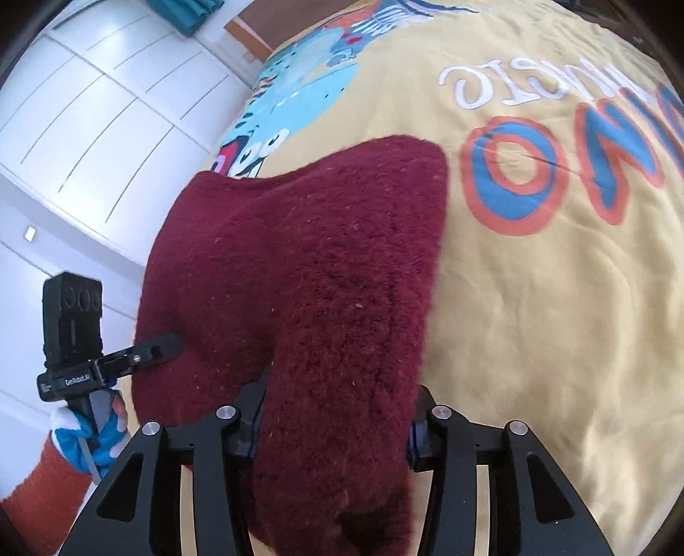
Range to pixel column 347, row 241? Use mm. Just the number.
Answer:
102
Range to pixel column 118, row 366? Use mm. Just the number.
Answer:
144
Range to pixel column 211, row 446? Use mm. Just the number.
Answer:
61
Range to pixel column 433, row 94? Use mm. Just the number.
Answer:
209
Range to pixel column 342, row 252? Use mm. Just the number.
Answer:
99
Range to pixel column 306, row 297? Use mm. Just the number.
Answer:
95
